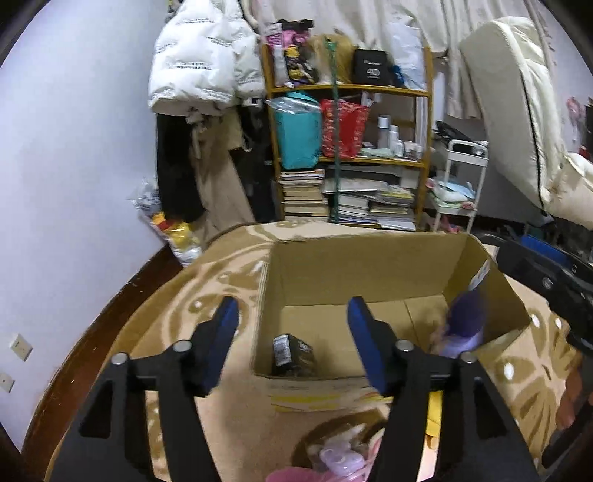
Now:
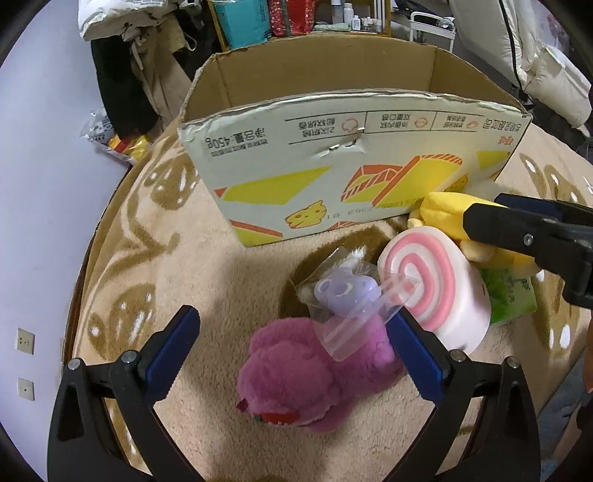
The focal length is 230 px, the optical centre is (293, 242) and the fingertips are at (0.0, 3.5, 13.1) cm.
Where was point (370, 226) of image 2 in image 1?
[373, 408]
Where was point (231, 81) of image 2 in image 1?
[287, 276]
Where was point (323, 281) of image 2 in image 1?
[327, 449]
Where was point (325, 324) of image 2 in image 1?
[321, 477]
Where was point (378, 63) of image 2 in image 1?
[412, 259]
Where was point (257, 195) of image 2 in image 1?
[295, 400]
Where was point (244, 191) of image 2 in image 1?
[288, 399]
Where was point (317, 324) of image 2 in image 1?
[317, 473]
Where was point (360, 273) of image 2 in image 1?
[355, 446]
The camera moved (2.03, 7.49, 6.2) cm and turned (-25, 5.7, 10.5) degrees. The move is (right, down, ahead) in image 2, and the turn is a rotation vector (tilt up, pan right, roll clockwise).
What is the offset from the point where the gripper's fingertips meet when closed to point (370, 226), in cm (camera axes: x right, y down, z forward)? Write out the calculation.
Same point in image 1: (373, 408)
Lens distortion: too large to triangulate
Depth ≈ 17.4 cm
Right of the camera ≈ 6.1 cm
Down from the camera ≈ -1.3 cm
Offset = (right, down, depth) - fingertips = (6.1, -1.3, 17.4) - (0.0, 3.5, 13.1) = (6.1, -4.8, 4.3) cm
Is that point where the fingertips would close? no
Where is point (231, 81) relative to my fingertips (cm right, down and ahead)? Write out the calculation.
Same point in image 1: (287, 276)
Lens distortion: too large to triangulate
Depth ≈ 17.4 cm
Right of the camera ≈ -5.9 cm
Down from the camera ≈ -15.4 cm
Offset = (right, down, depth) - fingertips = (-5.9, -15.4, 17.4) - (0.0, 3.5, 13.1) = (-5.9, -18.9, 4.3) cm
Is that point where the fingertips would close? no
